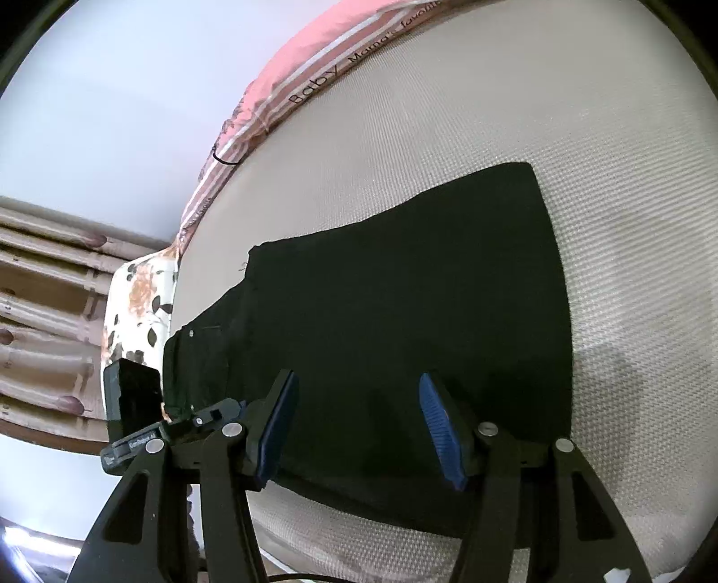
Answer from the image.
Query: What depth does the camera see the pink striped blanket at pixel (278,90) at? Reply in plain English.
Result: 302 mm.
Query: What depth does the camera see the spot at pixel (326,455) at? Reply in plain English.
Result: 177 mm.
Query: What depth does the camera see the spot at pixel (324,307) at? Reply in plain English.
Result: 210 mm.
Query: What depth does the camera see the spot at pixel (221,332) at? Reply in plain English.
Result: 310 mm.
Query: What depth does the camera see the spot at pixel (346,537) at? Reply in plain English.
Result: 150 mm.
